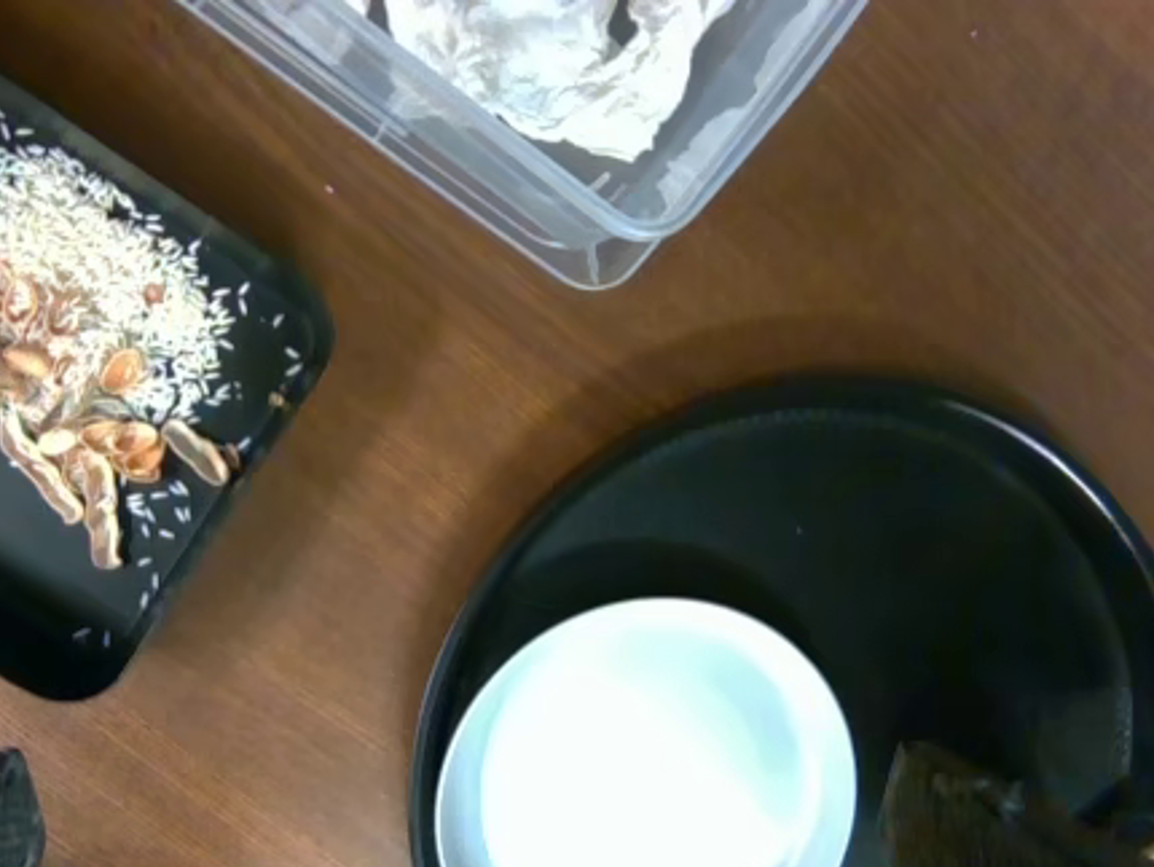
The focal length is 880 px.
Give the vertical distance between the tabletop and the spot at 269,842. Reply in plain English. Its height is 0.0 centimeters.
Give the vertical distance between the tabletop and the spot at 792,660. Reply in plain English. Its height is 1.9 centimeters.
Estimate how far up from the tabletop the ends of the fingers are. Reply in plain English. The tips are 27.8 centimeters up.
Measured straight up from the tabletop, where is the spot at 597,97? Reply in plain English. Its height is 1.8 centimeters.
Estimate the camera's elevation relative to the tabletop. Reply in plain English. The camera is at 36.8 centimeters.
